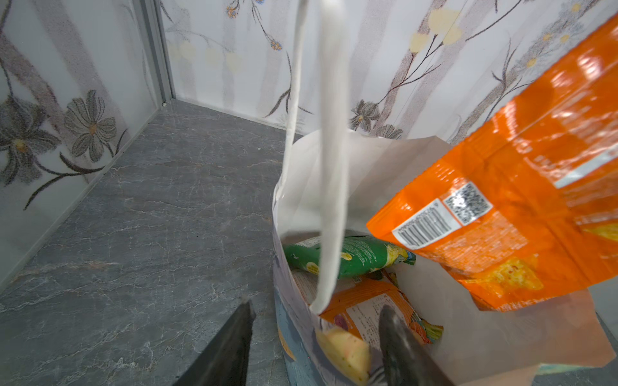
**Question:** Quick sanity check: is the green packet at (368, 253) closer than 8 cm to the end effector tips?
**Answer:** No

**Question:** Should the TCP slide left or right to align with the orange-yellow packet at (509, 212)?
**Answer:** Right

**Question:** As viewed from the wrist camera, by how much is the orange-yellow packet at (509, 212) above or below the gripper's line?
**Answer:** Up 3.2 cm

**Question:** From the fingertips, how far forward (along the gripper axis) is the orange-yellow packet at (509, 212)?
**Answer:** Approx. 2.7 cm

